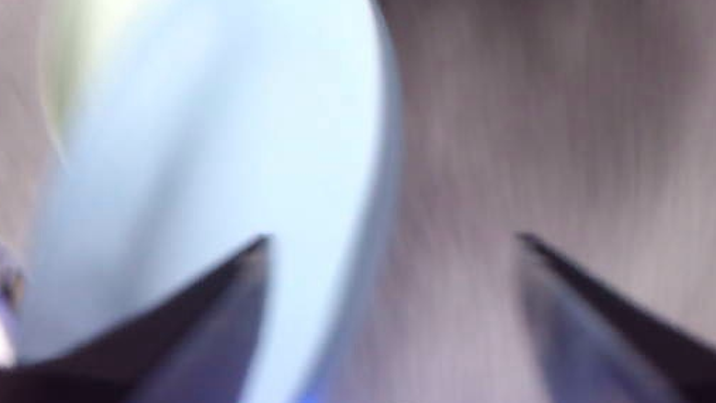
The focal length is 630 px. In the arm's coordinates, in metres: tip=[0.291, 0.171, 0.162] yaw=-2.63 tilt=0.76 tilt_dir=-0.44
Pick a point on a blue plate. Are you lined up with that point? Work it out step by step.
Blue plate: at (218, 187)
Spot straight below the gripper: (569, 262)
Offset right in the picture ≈ -0.117 m
Offset up in the picture ≈ 0.027 m
Picture right, in the arm's axes = (cos(yaw), sin(yaw)) = (cos(-2.63), sin(-2.63)) = (-0.872, -0.490)
Picture up, in the arm's axes = (-sin(yaw), cos(yaw)) = (0.490, -0.872)
Move = offset right × picture right + offset up × picture up = -0.117 × (-0.872, -0.490) + 0.027 × (0.490, -0.872) = (0.115, 0.034) m
New position = tip + move = (0.291, 0.171) + (0.115, 0.034) = (0.406, 0.205) m
Length of the move = √(0.115² + 0.034²) = 0.120 m
Lined up (within 0.02 m)? 0.120 ≥ 0.02, so no
